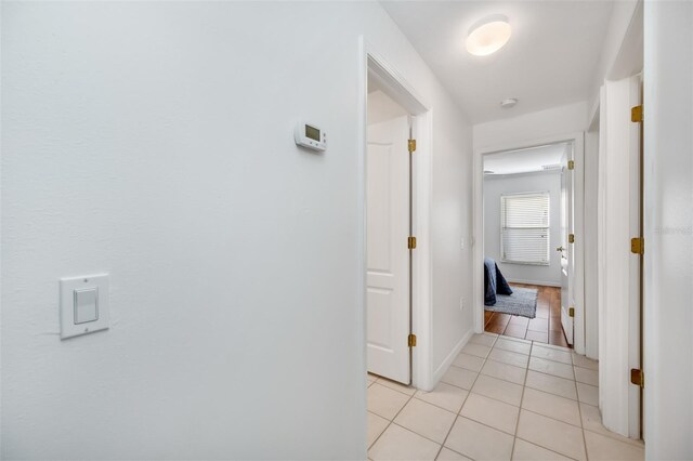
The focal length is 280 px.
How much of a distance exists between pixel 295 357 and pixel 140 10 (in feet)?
3.65

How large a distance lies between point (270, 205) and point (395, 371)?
74.0 inches

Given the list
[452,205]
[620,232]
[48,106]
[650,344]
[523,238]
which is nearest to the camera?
[48,106]

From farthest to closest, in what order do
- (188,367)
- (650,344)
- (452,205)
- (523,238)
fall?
(523,238) > (452,205) > (650,344) > (188,367)

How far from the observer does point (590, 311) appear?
8.55ft

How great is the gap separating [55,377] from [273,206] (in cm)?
64

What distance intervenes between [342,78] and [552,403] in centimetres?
250

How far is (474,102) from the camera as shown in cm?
273

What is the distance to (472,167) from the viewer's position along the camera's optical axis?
10.7 ft

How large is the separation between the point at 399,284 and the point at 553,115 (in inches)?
93.6

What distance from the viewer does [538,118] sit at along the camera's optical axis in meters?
2.88

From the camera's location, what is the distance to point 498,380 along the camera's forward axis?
224 cm

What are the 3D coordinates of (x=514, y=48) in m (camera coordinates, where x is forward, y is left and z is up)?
(1.92, -1.17, 1.27)

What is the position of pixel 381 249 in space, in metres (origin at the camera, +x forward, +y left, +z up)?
(2.30, -0.29, -0.16)

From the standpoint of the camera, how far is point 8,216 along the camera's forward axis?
0.49 m

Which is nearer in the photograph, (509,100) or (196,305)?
(196,305)

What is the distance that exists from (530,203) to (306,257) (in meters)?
6.40

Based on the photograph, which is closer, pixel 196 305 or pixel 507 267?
pixel 196 305

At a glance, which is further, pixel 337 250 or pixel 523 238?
pixel 523 238

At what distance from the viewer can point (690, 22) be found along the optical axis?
2.40ft

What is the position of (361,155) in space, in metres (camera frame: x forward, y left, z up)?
(1.36, -0.07, 0.37)

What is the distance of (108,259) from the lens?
1.98 ft

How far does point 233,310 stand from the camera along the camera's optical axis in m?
0.84
